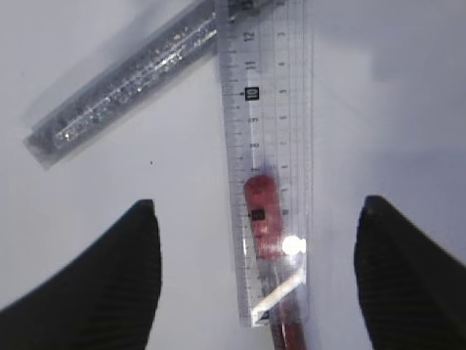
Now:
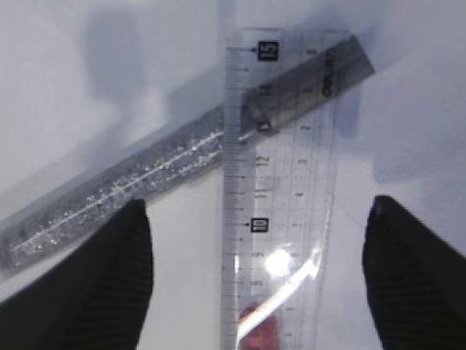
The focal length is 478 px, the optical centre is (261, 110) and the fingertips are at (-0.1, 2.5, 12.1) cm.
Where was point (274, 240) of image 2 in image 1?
[265, 106]
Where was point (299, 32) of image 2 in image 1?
out of view
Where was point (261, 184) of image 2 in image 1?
[250, 57]
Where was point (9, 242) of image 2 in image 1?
[51, 130]
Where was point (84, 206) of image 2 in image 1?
[110, 92]
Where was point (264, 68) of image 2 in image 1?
out of view
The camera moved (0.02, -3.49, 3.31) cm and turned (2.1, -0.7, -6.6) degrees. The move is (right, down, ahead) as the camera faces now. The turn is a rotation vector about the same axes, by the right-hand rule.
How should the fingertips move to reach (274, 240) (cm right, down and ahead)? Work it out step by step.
Match in image 1: (265, 106)
Lens distortion: small
Without the rotation = (265, 106) rotated by (-2.1, 0.7, 6.6) degrees = (270, 124)
Disparity in y = 124 − 240 = -116 px
Pixels from centre = 124 − 110 = 14 px
Depth = (focal length × move down − pixels from centre × move ahead) ÷ disparity = (478 × (-3.49) − 14 × 3.31) ÷ (-116) = (-1668.22 − 46.34) ÷ (-116) = -1714.56 ÷ (-116) = 14.8 cm
Right of the camera = (x − centre x) × depth ÷ focal length = (274 − 261) × 14.8 ÷ 478 = 0.4 cm
Down from the camera = (y − centre y) × depth ÷ focal length = (240 − 110) × 14.8 ÷ 478 = 4.0 cm
From the fingertips = (right, down, depth) − fingertips = (0.4, 4.0, 14.8) − (-0.1, 2.5, 12.1) = (0.5, 1.5, 2.7) cm
Between the fingers? no
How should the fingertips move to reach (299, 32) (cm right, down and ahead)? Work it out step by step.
Match in image 1: out of view, so can't triangulate
Estimated depth ≈ 12.6 cm
Right of the camera = (x − centre x) × depth ÷ focal length = (299 − 261) × 12.6 ÷ 478 = 1.0 cm
Down from the camera = (y − centre y) × depth ÷ focal length = (32 − 110) × 12.6 ÷ 478 = -2.1 cm
From the fingertips = (right, down, depth) − fingertips = (1.0, -2.1, 12.6) − (-0.1, 2.5, 12.1) = (1.1, -4.6, 0.5) cm
Between the fingers? no
